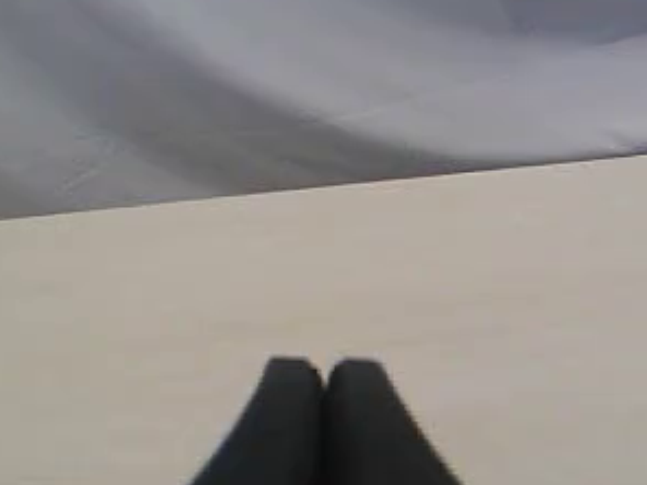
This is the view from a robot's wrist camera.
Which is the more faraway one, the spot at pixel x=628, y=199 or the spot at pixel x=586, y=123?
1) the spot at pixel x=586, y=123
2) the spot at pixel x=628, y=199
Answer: 1
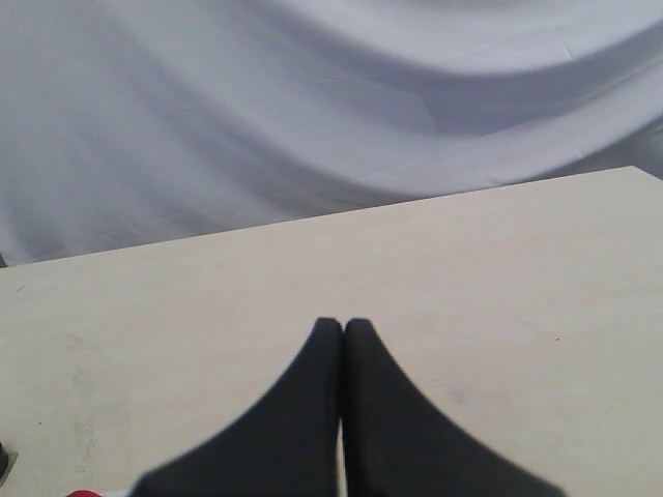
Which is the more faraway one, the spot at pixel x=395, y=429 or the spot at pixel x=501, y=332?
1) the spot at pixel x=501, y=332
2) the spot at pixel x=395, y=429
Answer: 1
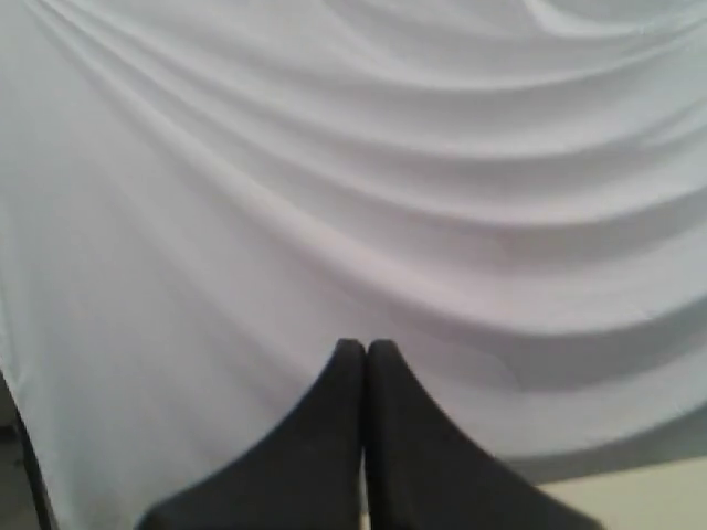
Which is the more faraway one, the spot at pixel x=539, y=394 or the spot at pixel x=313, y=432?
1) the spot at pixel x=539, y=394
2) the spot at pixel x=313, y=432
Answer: 1
